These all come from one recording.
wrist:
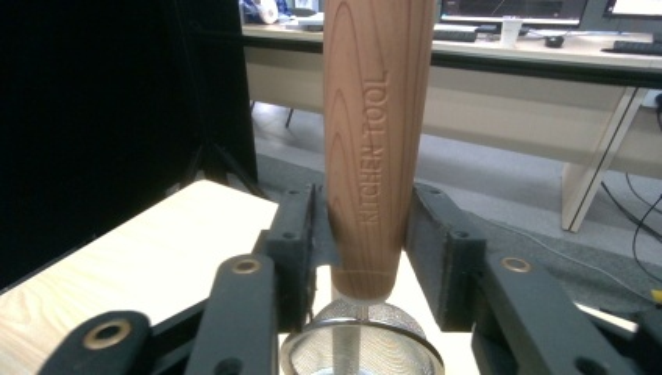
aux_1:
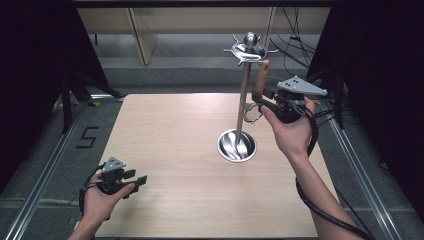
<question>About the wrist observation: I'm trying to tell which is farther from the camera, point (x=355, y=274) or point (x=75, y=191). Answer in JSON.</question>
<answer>{"answer": "point (x=75, y=191)"}</answer>
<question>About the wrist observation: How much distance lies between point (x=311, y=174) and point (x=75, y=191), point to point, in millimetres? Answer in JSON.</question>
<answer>{"answer_mm": 1001}</answer>
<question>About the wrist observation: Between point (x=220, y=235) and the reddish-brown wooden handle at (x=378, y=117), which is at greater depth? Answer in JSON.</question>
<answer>{"answer": "point (x=220, y=235)"}</answer>
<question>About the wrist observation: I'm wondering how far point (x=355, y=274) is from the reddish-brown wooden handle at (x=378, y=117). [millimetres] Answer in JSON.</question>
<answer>{"answer_mm": 46}</answer>
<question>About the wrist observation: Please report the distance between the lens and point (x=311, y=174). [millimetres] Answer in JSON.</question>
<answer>{"answer_mm": 1746}</answer>
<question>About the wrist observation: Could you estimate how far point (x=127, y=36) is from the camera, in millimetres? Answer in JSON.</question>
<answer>{"answer_mm": 1022}</answer>
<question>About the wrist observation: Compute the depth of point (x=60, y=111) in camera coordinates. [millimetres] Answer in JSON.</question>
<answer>{"answer_mm": 913}</answer>
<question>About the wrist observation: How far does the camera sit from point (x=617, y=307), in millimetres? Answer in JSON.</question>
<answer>{"answer_mm": 1116}</answer>
